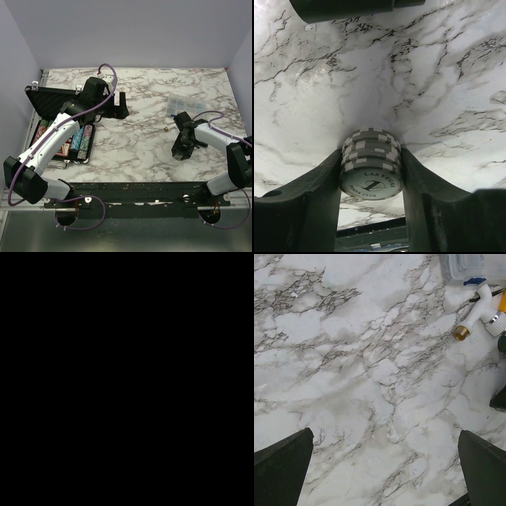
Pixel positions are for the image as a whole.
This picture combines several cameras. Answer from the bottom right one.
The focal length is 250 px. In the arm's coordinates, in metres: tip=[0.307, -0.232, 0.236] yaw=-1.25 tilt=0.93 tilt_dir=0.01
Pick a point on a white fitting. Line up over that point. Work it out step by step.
White fitting: pixel (478, 310)
Going straight down, the gripper lands at: (334, 417)
Error right in the image ≈ 0.232 m
Error up in the image ≈ 0.174 m
Image right, in the arm's axes = (cos(yaw), sin(yaw)) = (cos(-1.25), sin(-1.25)) = (0.315, -0.949)
Image up, in the arm's axes = (-sin(yaw), cos(yaw)) = (0.949, 0.315)
Move = error right · image right + error up · image up = 0.232 · (0.315, -0.949) + 0.174 · (0.949, 0.315) = (0.238, -0.165) m
Target = tip + move = (0.307, -0.232) + (0.238, -0.165) = (0.545, -0.397) m
Distance to move = √(0.238² + (-0.165)²) = 0.290 m
Lined up before moving (within 0.02 m)? 0.290 ≥ 0.02, so no
